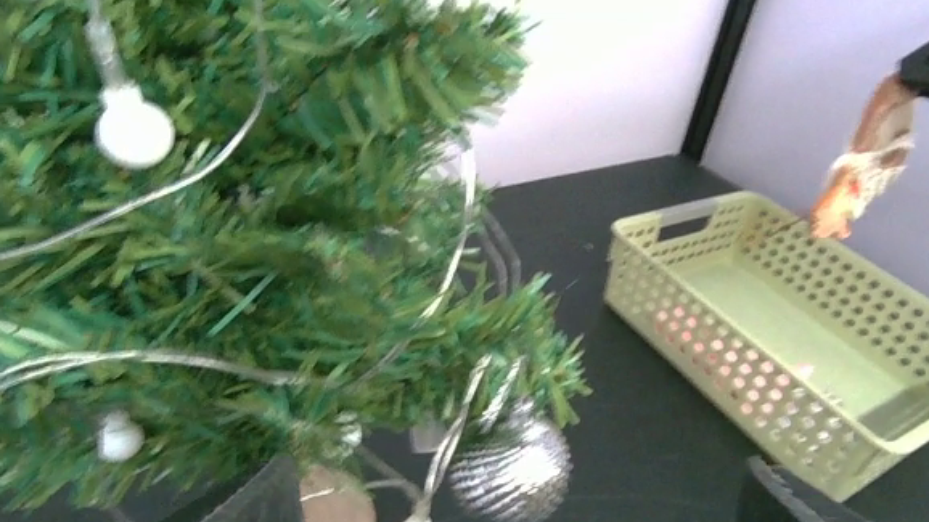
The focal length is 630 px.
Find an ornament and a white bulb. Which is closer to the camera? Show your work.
Ornament: pixel (508, 477), depth ≈ 23.2 cm
White bulb: pixel (134, 132), depth ≈ 14.3 cm
Compare the depths: 14.3 < 23.2
Closer: white bulb
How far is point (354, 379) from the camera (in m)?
0.206
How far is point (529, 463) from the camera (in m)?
0.236
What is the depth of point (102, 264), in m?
0.166
